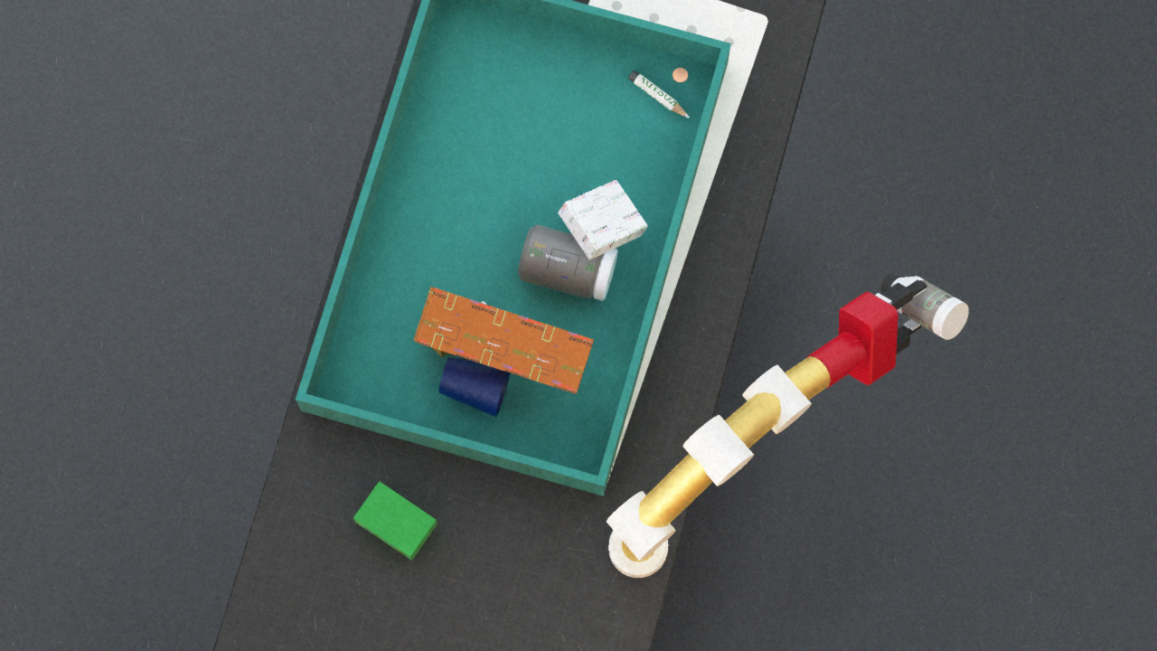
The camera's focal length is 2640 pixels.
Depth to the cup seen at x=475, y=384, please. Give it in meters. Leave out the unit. 3.31
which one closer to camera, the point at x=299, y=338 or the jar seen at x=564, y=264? jar seen at x=564, y=264
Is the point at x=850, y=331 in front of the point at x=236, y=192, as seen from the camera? yes
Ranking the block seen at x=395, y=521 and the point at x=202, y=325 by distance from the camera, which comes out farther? point at x=202, y=325
